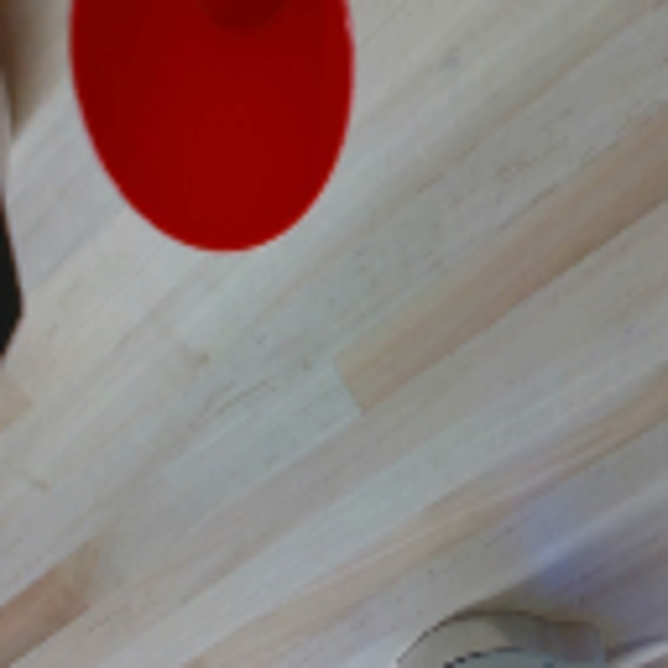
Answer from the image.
The depth of pixel 430,597 is 41.2cm.
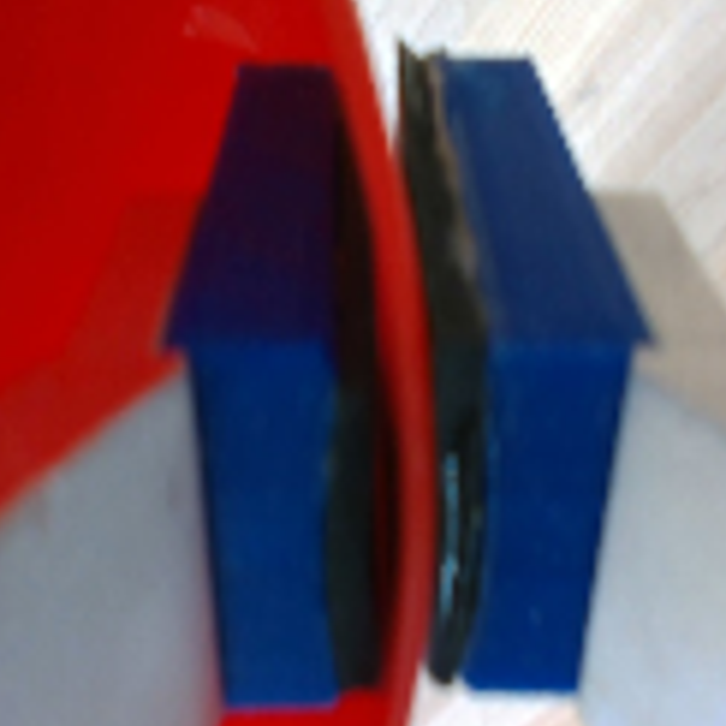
The depth of pixel 705,8 is 22.5cm.
